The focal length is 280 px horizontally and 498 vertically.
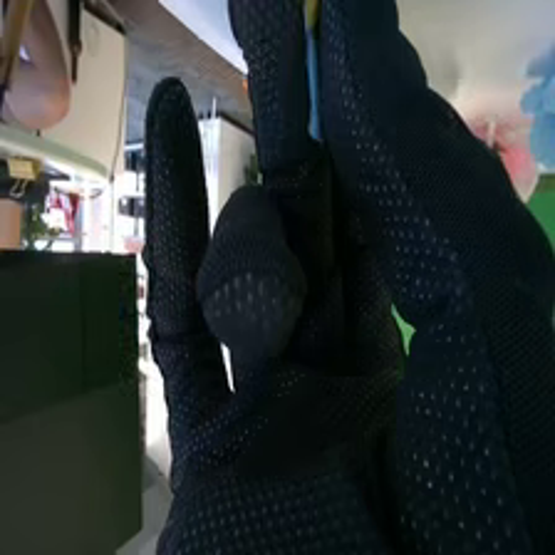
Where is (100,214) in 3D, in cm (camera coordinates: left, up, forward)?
(326.2, 61.7, 503.8)

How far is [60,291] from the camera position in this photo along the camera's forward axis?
503 mm

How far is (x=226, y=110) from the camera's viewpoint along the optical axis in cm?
301.7

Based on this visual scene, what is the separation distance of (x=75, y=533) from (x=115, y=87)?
1.886m

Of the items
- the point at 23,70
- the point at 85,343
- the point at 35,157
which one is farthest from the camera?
the point at 23,70

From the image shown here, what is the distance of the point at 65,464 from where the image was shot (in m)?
0.509

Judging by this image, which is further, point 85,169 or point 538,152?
point 85,169

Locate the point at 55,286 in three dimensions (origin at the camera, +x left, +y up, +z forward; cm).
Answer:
(40.3, -1.1, 49.7)

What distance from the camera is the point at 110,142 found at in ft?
6.278

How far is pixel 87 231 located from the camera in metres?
4.977

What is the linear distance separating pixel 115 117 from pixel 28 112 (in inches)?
26.15

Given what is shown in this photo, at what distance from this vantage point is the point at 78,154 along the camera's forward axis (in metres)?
0.445

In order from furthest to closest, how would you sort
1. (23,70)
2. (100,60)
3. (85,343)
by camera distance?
(100,60), (23,70), (85,343)

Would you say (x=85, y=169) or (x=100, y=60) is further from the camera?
(x=100, y=60)

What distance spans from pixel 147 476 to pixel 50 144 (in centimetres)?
388.7

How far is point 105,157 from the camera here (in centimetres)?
189.2

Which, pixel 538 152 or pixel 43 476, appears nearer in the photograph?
pixel 538 152

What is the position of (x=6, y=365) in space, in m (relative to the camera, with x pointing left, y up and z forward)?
(0.436, -0.081, 0.443)

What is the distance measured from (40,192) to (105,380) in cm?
22.9

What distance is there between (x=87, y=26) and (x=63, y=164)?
1.789 metres

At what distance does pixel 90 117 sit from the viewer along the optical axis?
1802 mm

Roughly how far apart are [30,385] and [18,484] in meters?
0.089

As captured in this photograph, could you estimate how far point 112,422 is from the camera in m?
0.579
